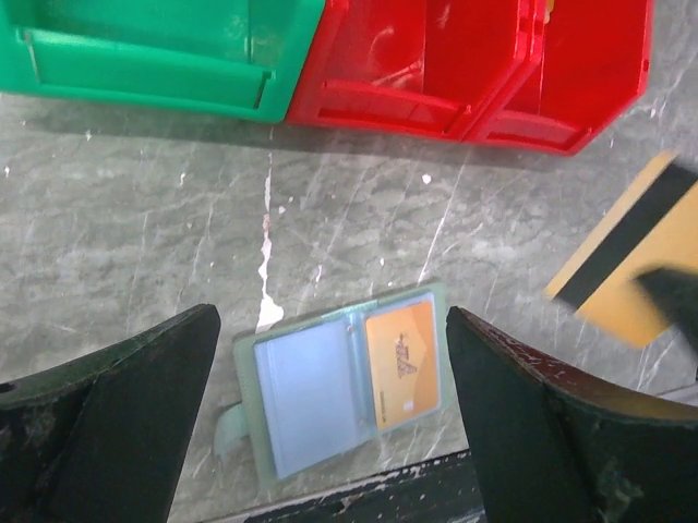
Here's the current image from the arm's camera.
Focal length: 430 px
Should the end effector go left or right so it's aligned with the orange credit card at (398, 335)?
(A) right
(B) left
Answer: A
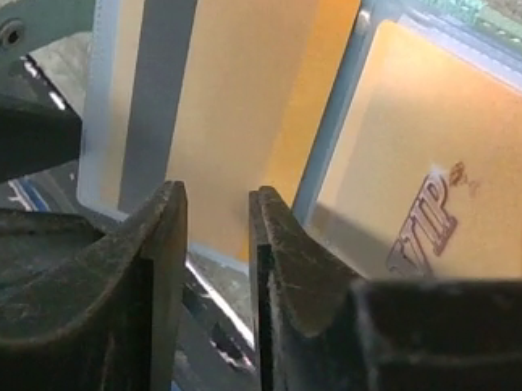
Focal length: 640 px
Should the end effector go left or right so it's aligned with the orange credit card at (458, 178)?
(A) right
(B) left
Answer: A
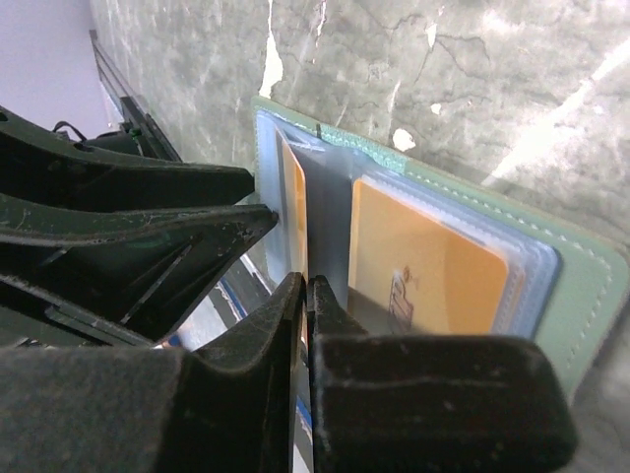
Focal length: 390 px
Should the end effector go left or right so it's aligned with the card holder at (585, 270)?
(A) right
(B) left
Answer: A
